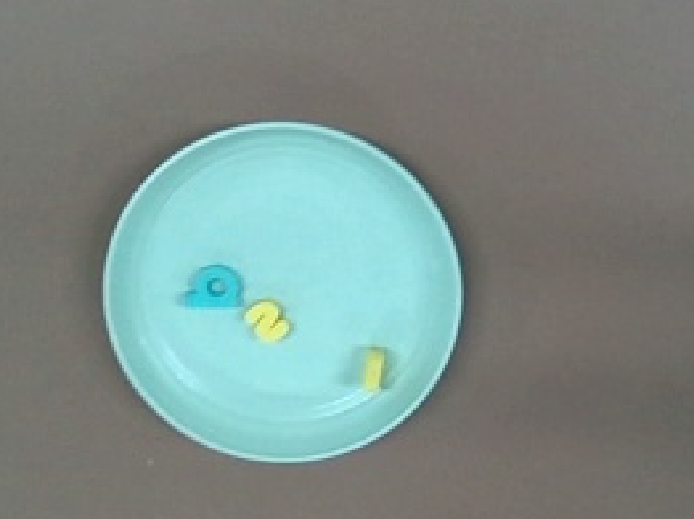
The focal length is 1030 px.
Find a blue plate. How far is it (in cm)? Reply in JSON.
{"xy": [276, 252], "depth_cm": 58.3}
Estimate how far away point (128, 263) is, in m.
0.57
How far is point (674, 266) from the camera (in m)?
0.60
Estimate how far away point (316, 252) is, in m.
0.58
